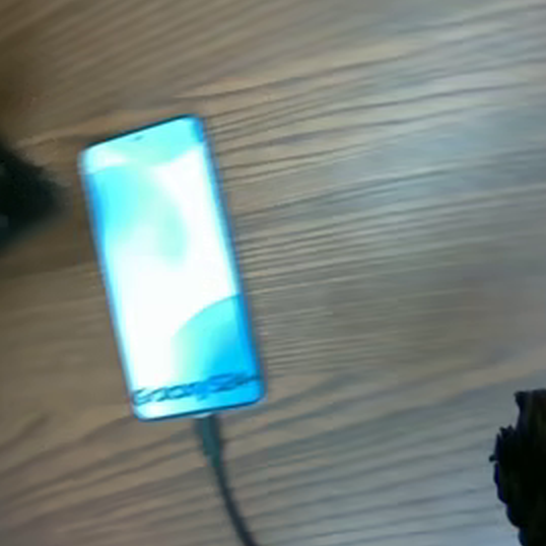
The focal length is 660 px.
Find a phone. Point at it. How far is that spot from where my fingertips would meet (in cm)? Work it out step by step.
Where the fingertips would meet: pixel (195, 421), depth ≈ 9.5 cm
Phone: pixel (177, 303), depth ≈ 35.8 cm
Ahead = object depth - fingertip depth = 35.8 - 9.5 = 26.3 cm
Right of the fingertips ≈ -1.0 cm
Down from the fingertips ≈ 3.3 cm
Distance = √(ahead² + right² + down²) = √(26.3² + (-1.0)² + 3.3²) = 26.5 cm
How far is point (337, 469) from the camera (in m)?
0.33
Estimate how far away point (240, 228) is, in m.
0.36
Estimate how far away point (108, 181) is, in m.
0.38
